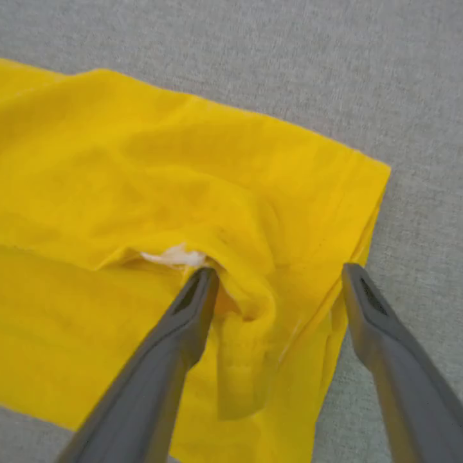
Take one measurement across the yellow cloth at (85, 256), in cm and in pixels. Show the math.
Actual span ≈ 14.4 cm
Edge pixels: (41, 418), (135, 80)
Apparent span = √((135 - 41)² + (418 - 80)²) = 351 px
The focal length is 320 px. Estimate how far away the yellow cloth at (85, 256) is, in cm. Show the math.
Depth = focal length × actual span / apparent span = 320 × 14.4 / 351 = 13.1 cm
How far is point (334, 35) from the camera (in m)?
0.16
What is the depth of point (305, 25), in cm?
15.8
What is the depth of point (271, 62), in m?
0.15
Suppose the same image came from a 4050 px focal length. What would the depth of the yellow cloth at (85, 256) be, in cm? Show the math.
Depth = focal length × actual span / apparent span = 4050 × 14.4 / 351 = 166.2 cm
